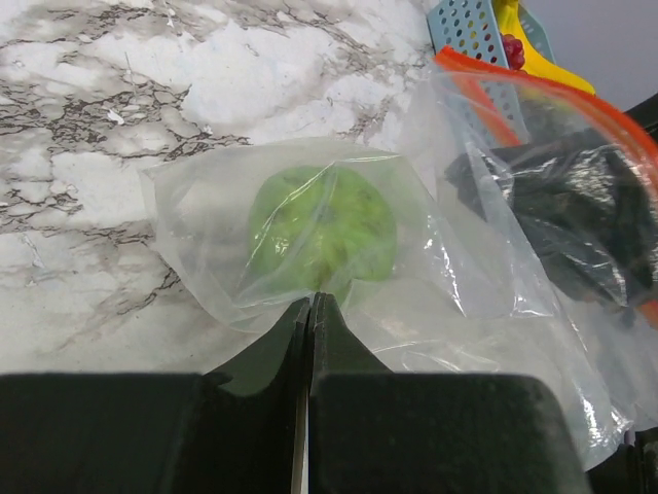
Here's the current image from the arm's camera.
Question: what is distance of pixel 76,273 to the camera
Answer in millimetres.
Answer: about 191 millimetres

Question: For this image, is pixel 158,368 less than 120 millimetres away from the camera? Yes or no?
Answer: no

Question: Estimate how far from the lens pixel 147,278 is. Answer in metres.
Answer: about 0.212 metres

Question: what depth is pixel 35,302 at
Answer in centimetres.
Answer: about 17.7 centimetres

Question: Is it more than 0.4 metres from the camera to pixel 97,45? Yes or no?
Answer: no

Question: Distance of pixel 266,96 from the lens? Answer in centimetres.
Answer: about 30.2 centimetres

